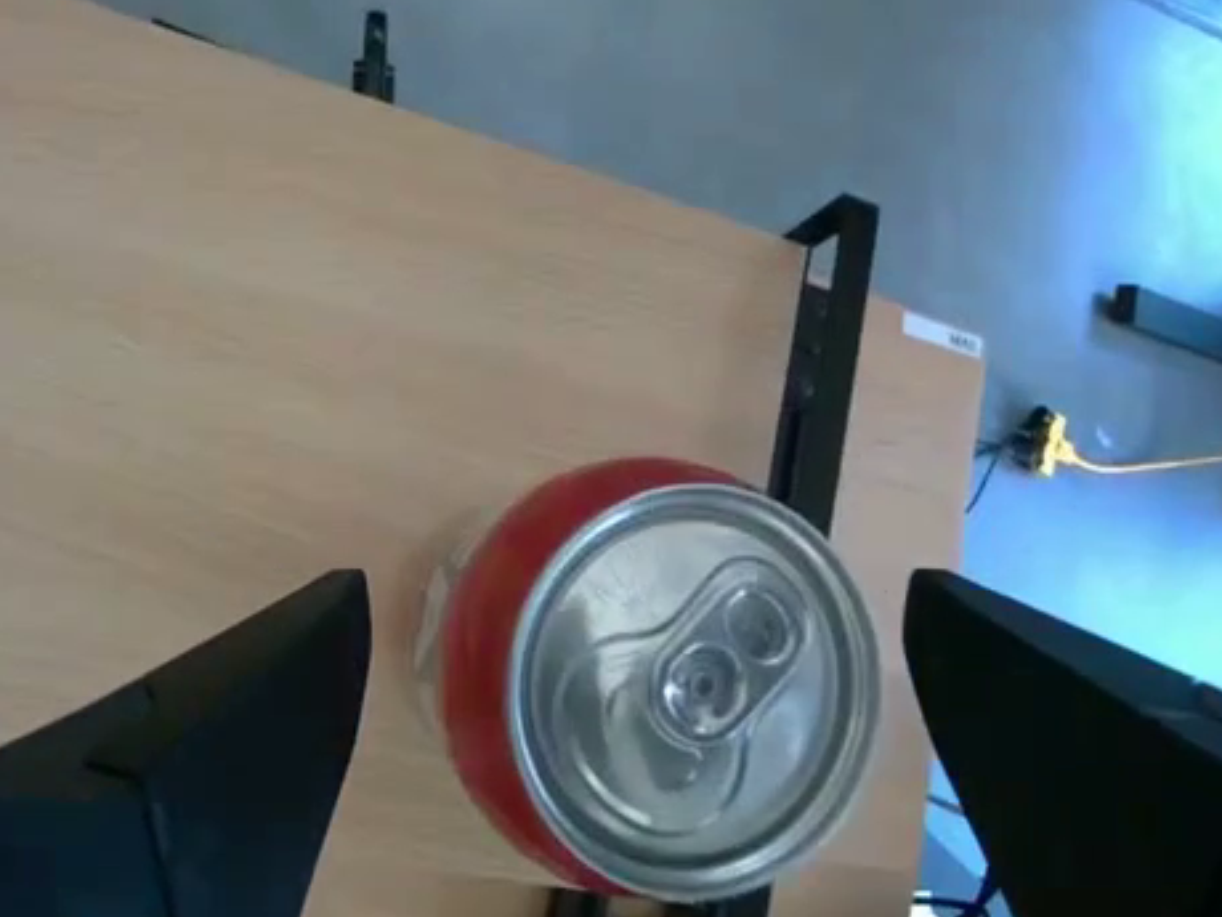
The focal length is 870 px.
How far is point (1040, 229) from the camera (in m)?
1.465
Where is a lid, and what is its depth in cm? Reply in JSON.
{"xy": [692, 697], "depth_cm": 11.3}
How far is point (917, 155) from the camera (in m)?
1.408
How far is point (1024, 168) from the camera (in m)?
1.467
